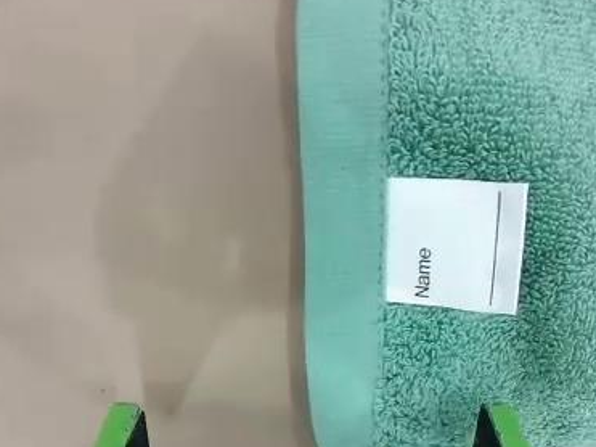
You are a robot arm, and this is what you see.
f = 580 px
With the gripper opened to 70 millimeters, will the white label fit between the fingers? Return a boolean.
True
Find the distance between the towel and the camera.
That's 120 millimeters.
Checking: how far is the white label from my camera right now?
Maybe 132 millimeters.
